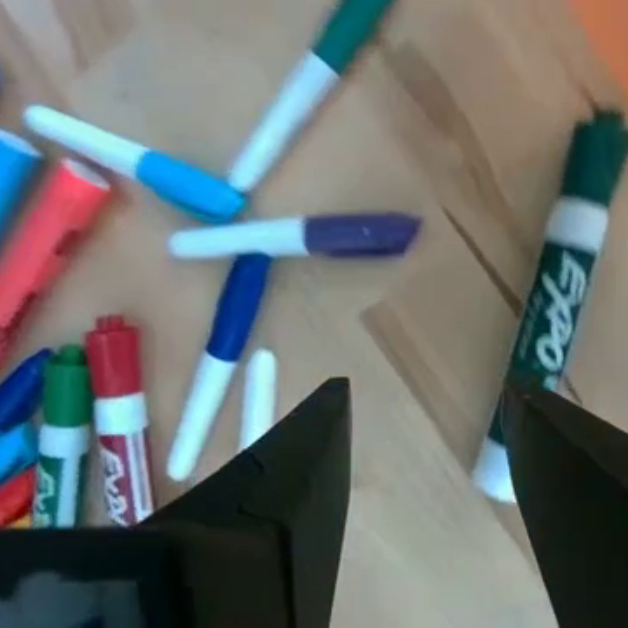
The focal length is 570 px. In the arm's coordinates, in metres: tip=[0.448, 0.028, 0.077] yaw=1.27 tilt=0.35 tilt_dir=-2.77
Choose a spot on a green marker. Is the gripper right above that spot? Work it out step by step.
Green marker: pixel (552, 323)
Going straight down, the gripper lands at: (470, 346)
Gap right in the picture ≈ 0.025 m
Gap up in the picture ≈ 0.009 m
Picture right, in the arm's axes = (cos(yaw), sin(yaw)) = (cos(1.27), sin(1.27)) = (0.296, 0.955)
Picture up, in the arm's axes = (-sin(yaw), cos(yaw)) = (-0.955, 0.296)
Move = gap right × picture right + gap up × picture up = 0.025 × (0.296, 0.955) + 0.009 × (-0.955, 0.296) = (-0.001, 0.027) m
Goal = tip + move = (0.448, 0.028) + (-0.001, 0.027) = (0.447, 0.055) m
Distance to move = √((-0.001)² + 0.027²) = 0.027 m
Lined up (within 0.02 m)? 0.027 ≥ 0.02, so no
